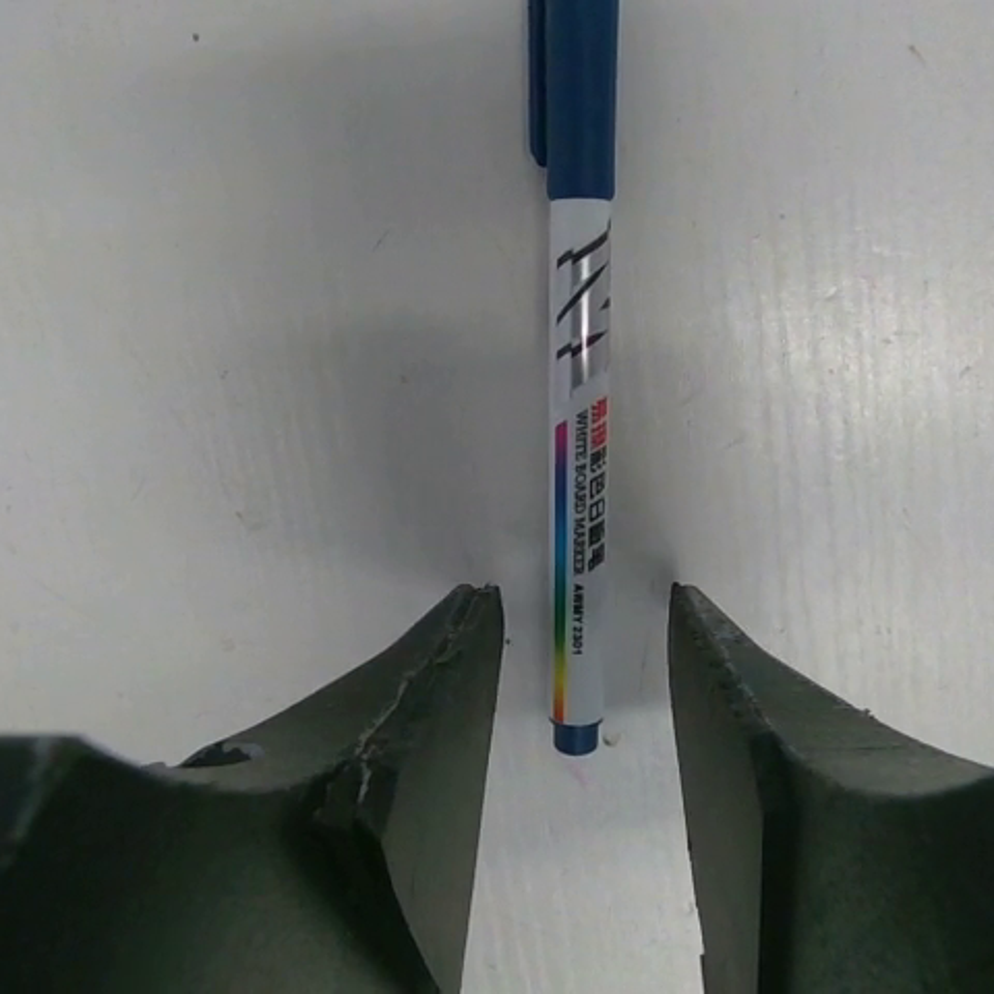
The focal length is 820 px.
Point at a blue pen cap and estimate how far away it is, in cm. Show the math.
Pixel: (572, 32)
Endpoints: (531, 100), (616, 100)
Size in the image = 616 - 531 = 85 px
Real size ≈ 1.4 cm
Distance from the camera = focal length * real size / size in the image = 820 * 1.4 / 85 = 13.5 cm
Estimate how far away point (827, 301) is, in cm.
13.9
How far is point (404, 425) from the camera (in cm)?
14.8
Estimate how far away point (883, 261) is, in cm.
13.7
